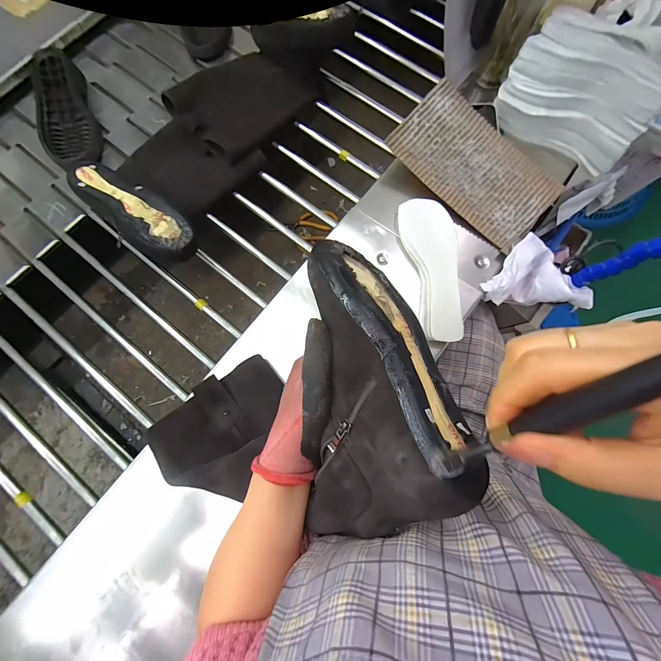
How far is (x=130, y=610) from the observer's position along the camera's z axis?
0.72 meters

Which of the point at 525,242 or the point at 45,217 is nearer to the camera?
the point at 525,242

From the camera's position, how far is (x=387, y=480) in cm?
21.8

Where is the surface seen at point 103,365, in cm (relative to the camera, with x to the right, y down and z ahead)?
(-51.6, 8.0, 67.7)

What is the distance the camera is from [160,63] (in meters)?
0.61

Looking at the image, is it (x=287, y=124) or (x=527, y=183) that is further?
(x=287, y=124)

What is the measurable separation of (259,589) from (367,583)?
126mm

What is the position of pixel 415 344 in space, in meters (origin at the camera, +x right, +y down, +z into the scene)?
(0.071, 0.012, 0.247)

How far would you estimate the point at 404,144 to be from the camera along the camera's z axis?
1.512 feet

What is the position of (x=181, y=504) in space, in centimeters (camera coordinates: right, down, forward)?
(-42.9, 50.3, 86.0)

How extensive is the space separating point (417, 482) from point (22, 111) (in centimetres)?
93.4

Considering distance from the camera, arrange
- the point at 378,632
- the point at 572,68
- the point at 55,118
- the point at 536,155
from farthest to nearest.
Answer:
the point at 55,118
the point at 536,155
the point at 572,68
the point at 378,632

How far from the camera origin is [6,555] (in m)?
0.42

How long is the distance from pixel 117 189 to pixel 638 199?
173.5 cm

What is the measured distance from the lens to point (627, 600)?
0.18 meters

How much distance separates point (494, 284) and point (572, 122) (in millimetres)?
288

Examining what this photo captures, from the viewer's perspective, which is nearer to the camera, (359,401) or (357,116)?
(359,401)

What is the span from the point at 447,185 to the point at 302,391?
0.40 meters

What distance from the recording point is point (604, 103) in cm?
43.2

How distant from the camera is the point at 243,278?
67.7 cm

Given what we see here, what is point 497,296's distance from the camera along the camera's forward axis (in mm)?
434

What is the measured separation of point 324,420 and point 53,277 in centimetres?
56.5

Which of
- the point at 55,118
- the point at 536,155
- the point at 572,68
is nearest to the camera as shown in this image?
the point at 572,68
